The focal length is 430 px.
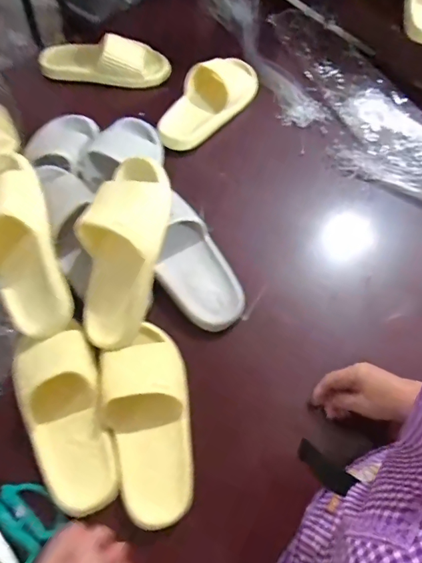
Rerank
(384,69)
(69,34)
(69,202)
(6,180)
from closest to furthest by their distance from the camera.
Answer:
1. (6,180)
2. (69,202)
3. (384,69)
4. (69,34)

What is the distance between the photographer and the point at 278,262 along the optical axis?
76.1cm

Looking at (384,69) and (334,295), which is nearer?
(334,295)

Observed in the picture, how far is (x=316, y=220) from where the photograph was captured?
2.427 feet

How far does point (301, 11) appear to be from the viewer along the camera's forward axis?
0.98m

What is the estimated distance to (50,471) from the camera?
1.671 feet

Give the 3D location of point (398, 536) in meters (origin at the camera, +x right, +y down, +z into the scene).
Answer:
(0.101, 0.137, 0.234)

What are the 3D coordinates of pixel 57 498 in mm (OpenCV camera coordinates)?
(-176, 247, 496)

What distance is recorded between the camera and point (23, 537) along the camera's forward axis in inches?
19.73

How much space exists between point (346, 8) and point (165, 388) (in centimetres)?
82.9

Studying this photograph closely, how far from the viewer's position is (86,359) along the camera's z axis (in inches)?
22.52

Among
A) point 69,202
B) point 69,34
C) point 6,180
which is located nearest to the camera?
point 6,180

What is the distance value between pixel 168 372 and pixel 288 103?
0.56 m

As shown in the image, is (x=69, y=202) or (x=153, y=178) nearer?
(x=153, y=178)

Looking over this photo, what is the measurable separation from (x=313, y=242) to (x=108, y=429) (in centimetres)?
44.5

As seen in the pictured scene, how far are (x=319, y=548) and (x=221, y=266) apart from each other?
372 millimetres

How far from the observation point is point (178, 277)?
622 mm

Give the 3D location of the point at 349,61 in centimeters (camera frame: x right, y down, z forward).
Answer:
(27.7, -44.0, 87.0)

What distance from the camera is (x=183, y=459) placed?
20.72 inches

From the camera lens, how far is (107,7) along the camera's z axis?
0.96m

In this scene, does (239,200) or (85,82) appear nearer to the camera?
(239,200)

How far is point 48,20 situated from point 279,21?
1.54 metres

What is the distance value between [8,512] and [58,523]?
60mm
